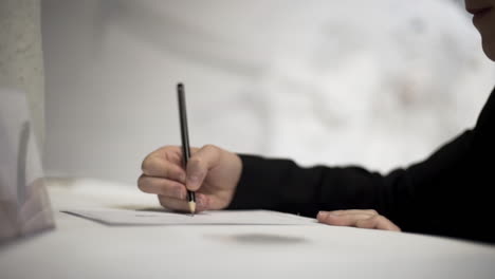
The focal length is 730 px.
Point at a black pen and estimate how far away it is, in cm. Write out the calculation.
Pixel: (185, 141)
Edge pixels: (179, 84), (193, 214)
Apparent size = √((193 - 179)² + (214 - 84)²) = 131 px
Actual size ≈ 17.9 cm
Depth = focal length · actual size / apparent size = 730 · 17.9 / 131 = 99.7 cm
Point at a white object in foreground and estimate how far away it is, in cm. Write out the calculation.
Pixel: (189, 219)
Edge pixels: (62, 210), (314, 221)
Apparent size = √((314 - 62)² + (221 - 210)²) = 252 px
Actual size ≈ 31.3 cm
Depth = focal length · actual size / apparent size = 730 · 31.3 / 252 = 90.7 cm
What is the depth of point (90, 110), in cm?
93.2
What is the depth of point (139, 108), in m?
0.998
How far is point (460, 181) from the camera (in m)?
1.182
